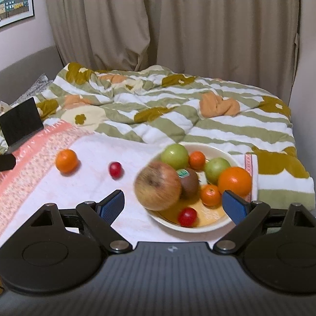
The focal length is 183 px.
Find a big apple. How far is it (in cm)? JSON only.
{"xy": [158, 186], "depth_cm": 24.8}
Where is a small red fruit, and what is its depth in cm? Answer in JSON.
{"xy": [188, 216], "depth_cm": 26.8}
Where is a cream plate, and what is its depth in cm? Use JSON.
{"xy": [228, 155], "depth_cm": 36.2}
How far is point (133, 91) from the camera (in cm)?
112.4
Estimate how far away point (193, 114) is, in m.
0.835
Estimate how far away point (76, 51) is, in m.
1.409
